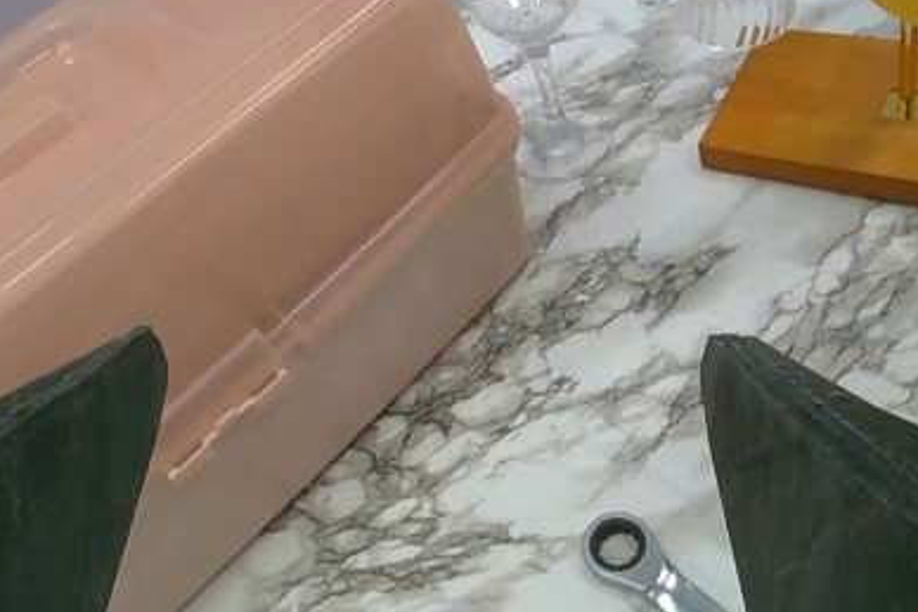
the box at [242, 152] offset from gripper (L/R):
90 millimetres left.
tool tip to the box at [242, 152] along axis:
193 millimetres.
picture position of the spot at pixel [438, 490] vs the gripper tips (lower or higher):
Lower.
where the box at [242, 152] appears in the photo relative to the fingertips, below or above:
Above.
